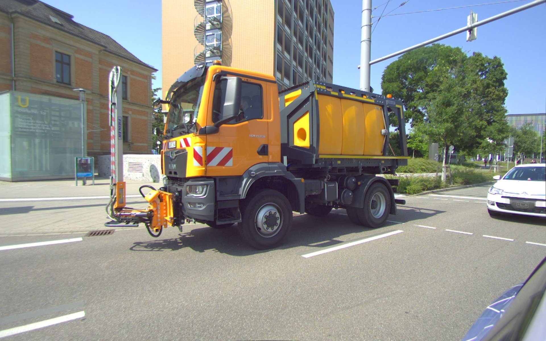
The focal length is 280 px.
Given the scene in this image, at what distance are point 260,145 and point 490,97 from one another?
46727 mm

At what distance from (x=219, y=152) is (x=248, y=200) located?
3.31 ft

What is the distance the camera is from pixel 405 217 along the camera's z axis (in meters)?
7.61

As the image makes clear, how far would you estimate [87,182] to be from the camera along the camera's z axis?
1372 centimetres

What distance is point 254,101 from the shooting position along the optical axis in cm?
502

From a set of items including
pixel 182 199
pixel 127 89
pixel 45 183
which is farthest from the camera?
pixel 45 183

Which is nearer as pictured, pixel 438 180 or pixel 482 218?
pixel 482 218

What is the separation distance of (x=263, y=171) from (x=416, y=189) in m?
11.0

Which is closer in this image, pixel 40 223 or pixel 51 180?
pixel 40 223

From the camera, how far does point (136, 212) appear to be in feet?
15.7

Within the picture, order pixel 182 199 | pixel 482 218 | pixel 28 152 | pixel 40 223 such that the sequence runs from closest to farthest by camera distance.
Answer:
1. pixel 182 199
2. pixel 40 223
3. pixel 482 218
4. pixel 28 152

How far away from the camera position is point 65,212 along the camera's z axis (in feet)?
24.9

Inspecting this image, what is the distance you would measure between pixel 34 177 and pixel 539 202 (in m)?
19.8

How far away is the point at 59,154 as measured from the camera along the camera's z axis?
15.1 m

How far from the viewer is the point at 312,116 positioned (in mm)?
5697

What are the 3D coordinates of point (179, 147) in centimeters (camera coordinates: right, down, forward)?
(-156, -33, 492)

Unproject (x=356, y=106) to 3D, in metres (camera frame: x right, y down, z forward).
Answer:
(1.92, -1.29, 6.23)

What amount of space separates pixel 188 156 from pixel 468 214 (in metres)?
7.92

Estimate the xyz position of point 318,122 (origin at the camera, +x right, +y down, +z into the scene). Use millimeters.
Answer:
(969, -851, 5533)

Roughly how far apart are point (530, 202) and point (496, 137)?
21.3 m

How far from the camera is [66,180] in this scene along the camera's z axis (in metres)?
14.1

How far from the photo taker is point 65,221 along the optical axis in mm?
6695

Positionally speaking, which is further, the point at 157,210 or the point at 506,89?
the point at 506,89
